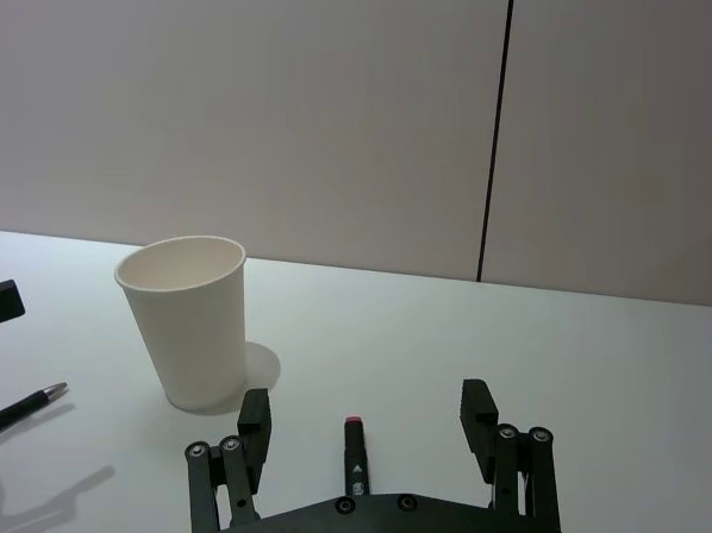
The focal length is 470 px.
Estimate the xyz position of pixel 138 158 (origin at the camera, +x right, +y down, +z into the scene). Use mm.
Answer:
(-268, -133, 574)

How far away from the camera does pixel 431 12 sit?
1.381ft

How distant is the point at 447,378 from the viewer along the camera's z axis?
1.276 feet

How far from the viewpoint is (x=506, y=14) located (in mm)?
406

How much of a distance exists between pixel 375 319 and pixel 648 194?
0.929 ft

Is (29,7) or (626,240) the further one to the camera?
(29,7)

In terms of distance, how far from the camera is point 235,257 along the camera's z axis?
34.9 centimetres

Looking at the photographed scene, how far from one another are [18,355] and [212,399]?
0.208 m

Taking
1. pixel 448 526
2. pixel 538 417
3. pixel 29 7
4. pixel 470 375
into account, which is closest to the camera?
pixel 448 526

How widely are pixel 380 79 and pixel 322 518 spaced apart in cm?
43.1

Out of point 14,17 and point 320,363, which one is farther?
point 14,17

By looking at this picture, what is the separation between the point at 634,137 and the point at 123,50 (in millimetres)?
532

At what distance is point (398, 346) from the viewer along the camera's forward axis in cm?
42.5

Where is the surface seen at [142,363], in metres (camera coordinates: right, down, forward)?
(-0.185, 0.084, 0.405)

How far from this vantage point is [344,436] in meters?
0.320

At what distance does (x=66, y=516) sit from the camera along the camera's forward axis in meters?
0.279

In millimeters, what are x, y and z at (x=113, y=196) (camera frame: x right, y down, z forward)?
(-317, -91, 608)

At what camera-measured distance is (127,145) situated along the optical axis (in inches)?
22.40

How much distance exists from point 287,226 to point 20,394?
0.307 metres

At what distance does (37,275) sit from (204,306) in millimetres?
374

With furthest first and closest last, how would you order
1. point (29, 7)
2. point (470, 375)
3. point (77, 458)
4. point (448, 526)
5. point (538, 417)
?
point (29, 7) > point (470, 375) > point (538, 417) > point (77, 458) > point (448, 526)

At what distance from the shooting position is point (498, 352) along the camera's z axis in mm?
420

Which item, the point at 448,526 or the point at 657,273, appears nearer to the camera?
the point at 448,526
